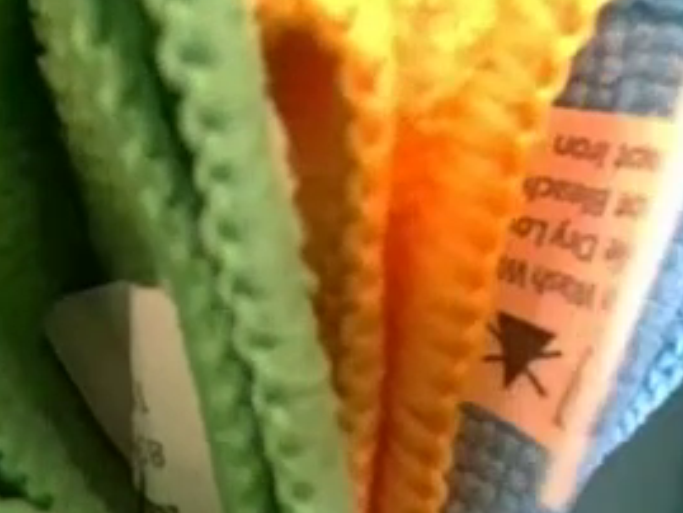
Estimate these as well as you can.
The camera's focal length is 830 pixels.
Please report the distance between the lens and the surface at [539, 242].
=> 7.2 centimetres
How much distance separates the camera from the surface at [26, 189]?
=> 7.3 centimetres
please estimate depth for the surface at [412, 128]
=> 7.1 centimetres
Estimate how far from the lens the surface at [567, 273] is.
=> 7.1 centimetres
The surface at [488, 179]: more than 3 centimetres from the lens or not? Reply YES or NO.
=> YES
